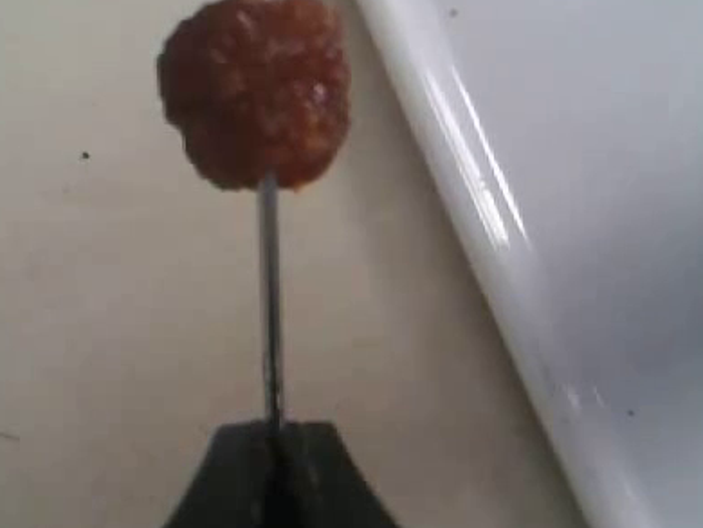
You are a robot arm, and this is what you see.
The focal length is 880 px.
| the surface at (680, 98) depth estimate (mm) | 233 |
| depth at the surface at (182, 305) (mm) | 201 |
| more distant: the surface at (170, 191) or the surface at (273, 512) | surface at (170, 191) |
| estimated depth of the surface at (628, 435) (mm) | 222 |
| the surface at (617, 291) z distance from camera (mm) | 225 |
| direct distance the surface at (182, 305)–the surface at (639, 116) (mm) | 123 |
